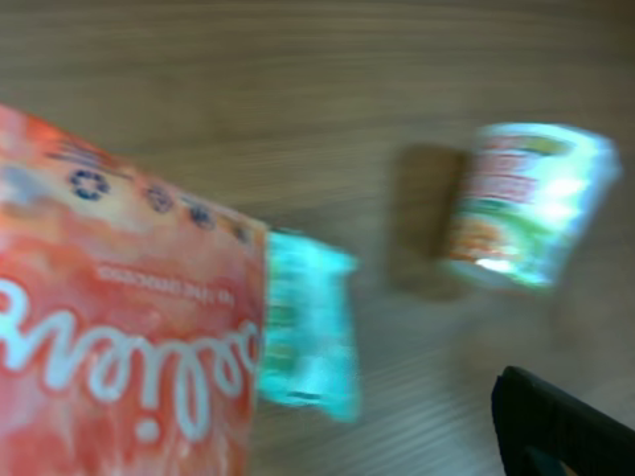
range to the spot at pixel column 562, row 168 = 302 mm
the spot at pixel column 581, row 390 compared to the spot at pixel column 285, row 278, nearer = the spot at pixel column 285, row 278
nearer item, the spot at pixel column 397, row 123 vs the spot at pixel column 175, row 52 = the spot at pixel column 175, row 52
